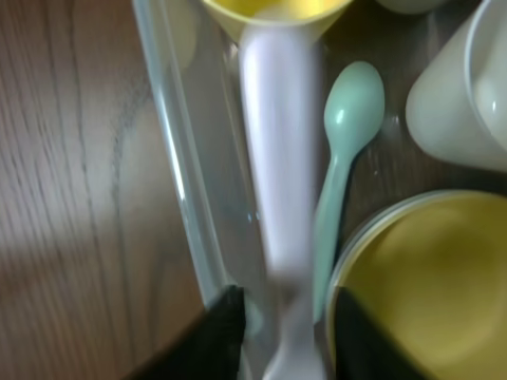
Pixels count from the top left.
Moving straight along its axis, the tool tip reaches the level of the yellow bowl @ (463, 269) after 87 millimeters.
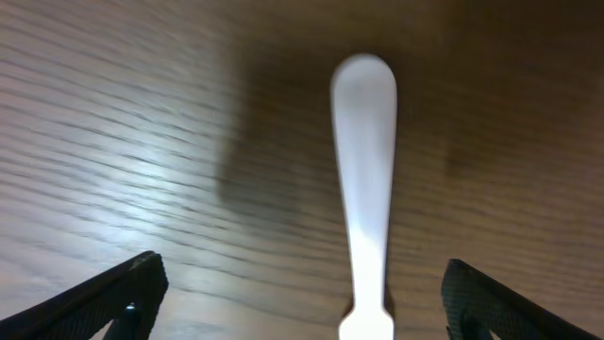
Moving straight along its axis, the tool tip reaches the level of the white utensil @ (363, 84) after 32 millimeters.
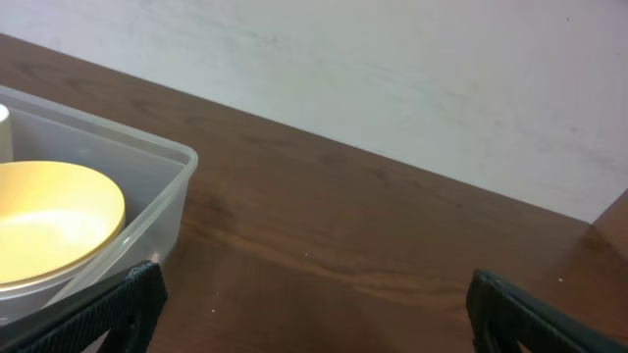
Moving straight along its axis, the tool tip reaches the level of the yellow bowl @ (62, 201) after 135 millimeters.
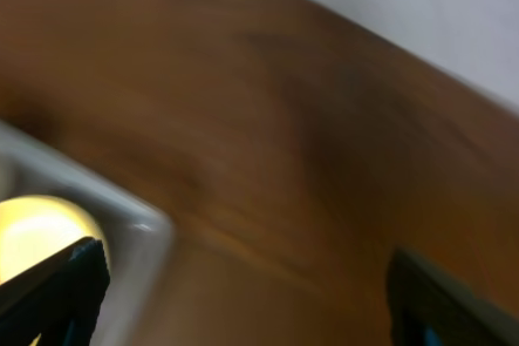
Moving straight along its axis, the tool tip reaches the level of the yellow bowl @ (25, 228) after 180 millimeters.
